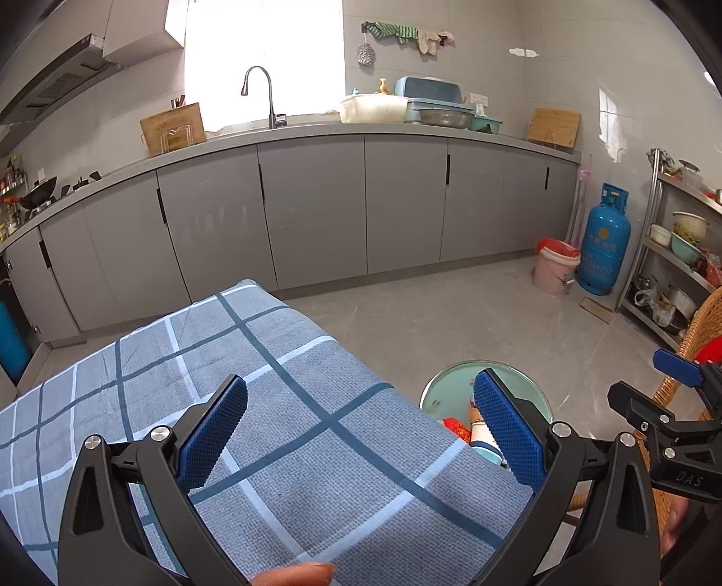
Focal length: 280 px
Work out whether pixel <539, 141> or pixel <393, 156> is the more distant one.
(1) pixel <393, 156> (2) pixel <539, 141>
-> (2) pixel <539, 141>
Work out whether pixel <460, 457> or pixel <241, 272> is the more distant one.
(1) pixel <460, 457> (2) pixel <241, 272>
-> (2) pixel <241, 272>
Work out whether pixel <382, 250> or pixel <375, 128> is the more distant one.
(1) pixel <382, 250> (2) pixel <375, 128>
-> (1) pixel <382, 250>
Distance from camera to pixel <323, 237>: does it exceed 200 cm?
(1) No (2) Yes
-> (1) No
